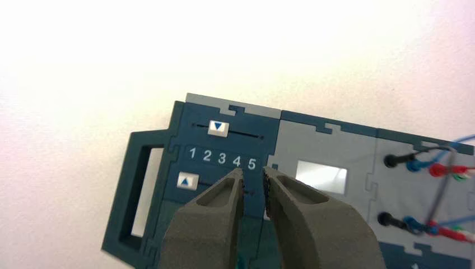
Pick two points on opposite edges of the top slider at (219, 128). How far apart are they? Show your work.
Real size ~ 2.0 cm
Edge pixels: (208, 126), (228, 130)
Size in the image = sqrt((228 - 208)**2 + (130 - 126)**2) = 20 px
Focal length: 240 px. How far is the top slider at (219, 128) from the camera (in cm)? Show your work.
Distance from the camera = focal length * real size / size in the image = 240 * 2.0 / 20 = 24.0 cm
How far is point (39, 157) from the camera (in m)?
0.329
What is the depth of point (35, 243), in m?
0.313
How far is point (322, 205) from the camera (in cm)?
8.7
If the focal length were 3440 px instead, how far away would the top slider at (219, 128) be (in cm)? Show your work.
Distance from the camera = focal length * real size / size in the image = 3440 * 2.0 / 20 = 344.0 cm
